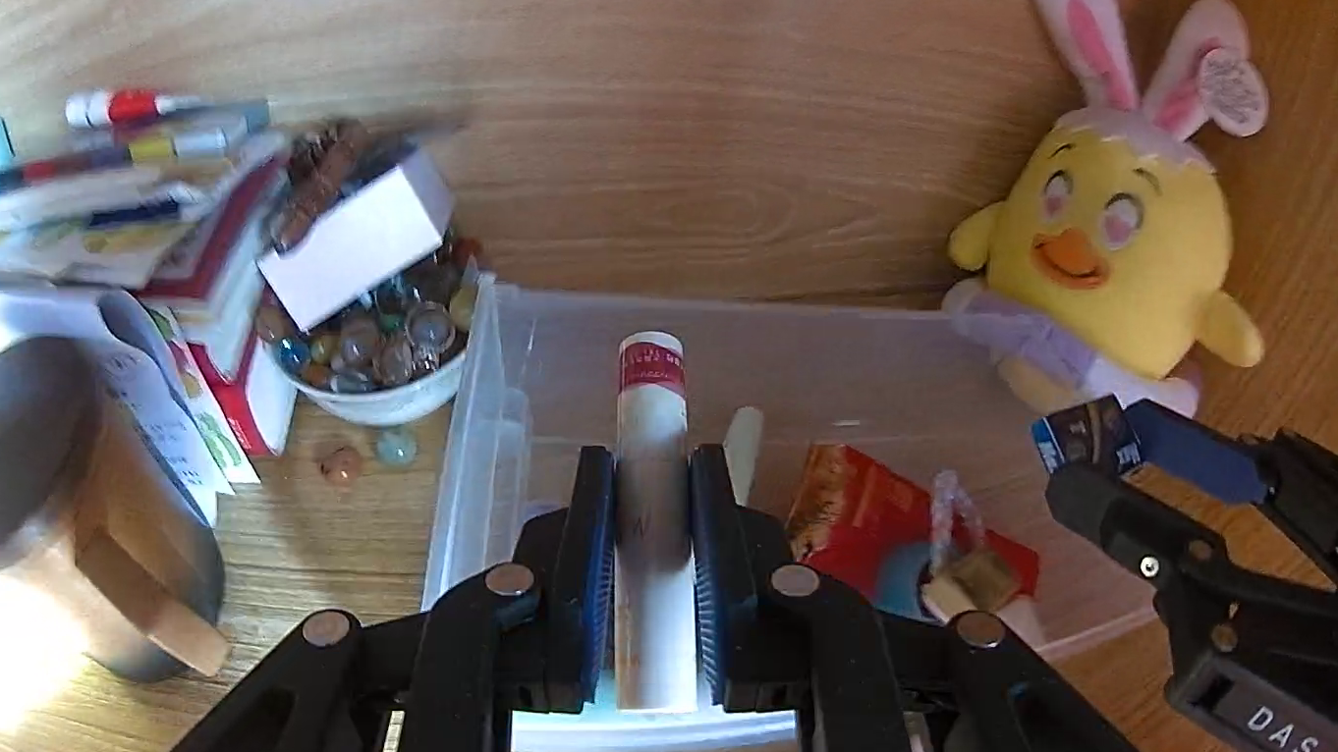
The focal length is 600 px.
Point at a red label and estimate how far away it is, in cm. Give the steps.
Position in the image: (652, 365)
Edge pixels: (620, 365), (683, 369)
Apparent size = √((683 - 620)² + (369 - 365)²) = 63 px
Physical size ≈ 1.4 cm
Depth = focal length × physical size / apparent size = 600 × 1.4 / 63 = 13.3 cm
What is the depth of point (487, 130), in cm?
26.7
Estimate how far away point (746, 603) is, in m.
0.074
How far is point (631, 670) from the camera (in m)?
0.096
